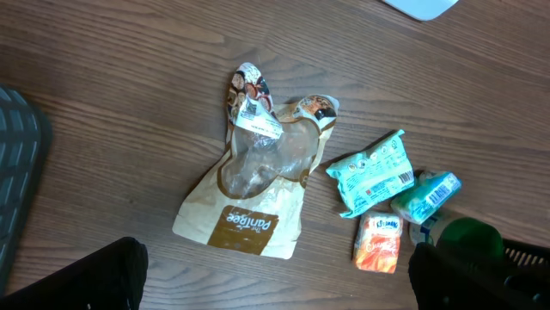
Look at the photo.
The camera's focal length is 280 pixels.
Distance (the point at <446, 232>, the point at <367, 58>) (mm) ... 237
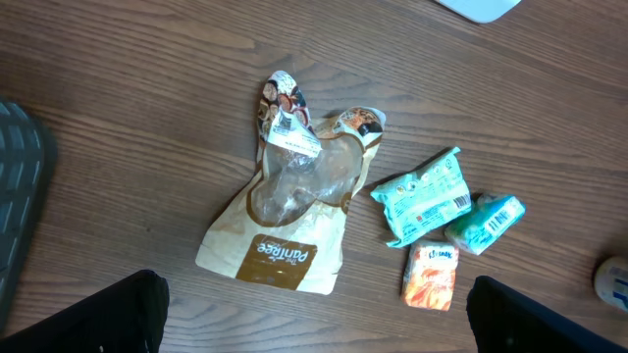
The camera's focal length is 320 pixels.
Distance (the point at <208, 265>, the point at <55, 176>) (mm) ... 172
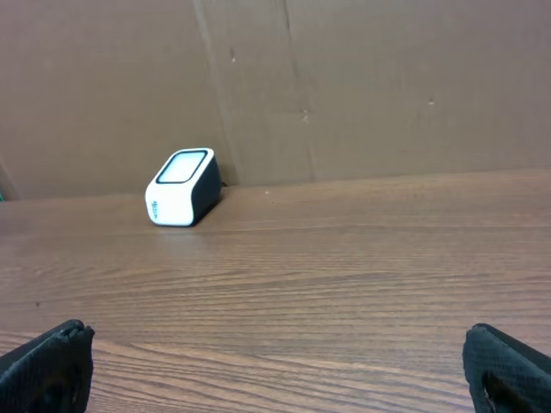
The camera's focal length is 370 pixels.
Distance (the point at <138, 104>, the point at <6, 298>) (mm) ... 379
